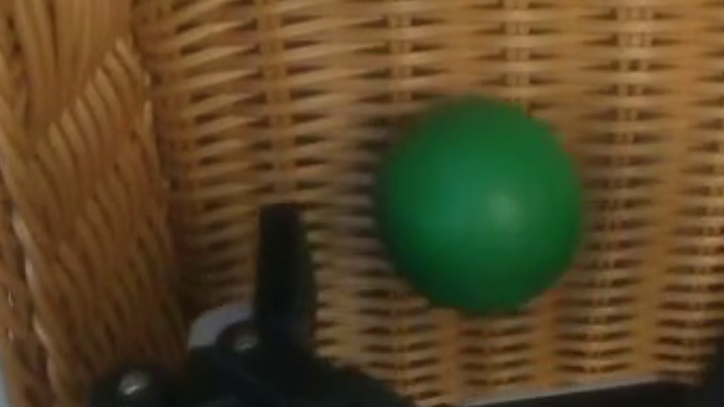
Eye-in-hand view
how wide the green ball is in metres? Tell me briefly.
Answer:
0.043 m wide.
how far is it the basket at column 185, row 35 to the green ball at column 480, row 196
Answer in metres. Answer in a sentence.
Answer:
They're about 0.070 m apart.
